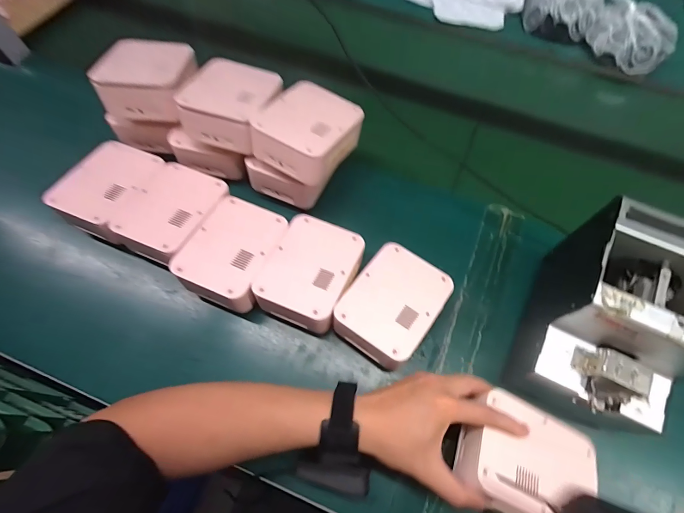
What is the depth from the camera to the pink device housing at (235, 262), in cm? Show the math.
Edge pixels: (247, 202), (205, 299)
Actual span parallel to the image plane ≈ 13.4 cm
Apparent span = sqrt((247 - 205)^2 + (299 - 202)^2) = 106 px
Focal length ≈ 330 px
Distance from the camera = focal length * actual span / apparent span = 330 * 13.4 / 106 = 41.7 cm
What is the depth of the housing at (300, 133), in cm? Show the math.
Edge pixels: (260, 111), (348, 155)
Actual span parallel to the image plane ≈ 12.6 cm
Apparent span = sqrt((348 - 260)^2 + (155 - 111)^2) = 98 px
Distance from the camera = focal length * actual span / apparent span = 330 * 12.6 / 98 = 42.4 cm
